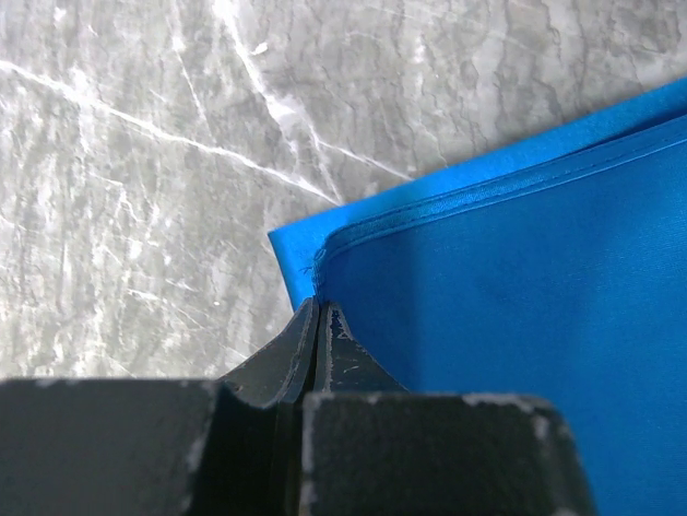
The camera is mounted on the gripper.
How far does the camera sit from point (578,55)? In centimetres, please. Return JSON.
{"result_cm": 15.5}
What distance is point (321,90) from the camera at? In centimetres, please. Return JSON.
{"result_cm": 18.1}
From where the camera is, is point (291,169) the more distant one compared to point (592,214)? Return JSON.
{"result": true}
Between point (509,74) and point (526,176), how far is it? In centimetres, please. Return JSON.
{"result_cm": 4.2}
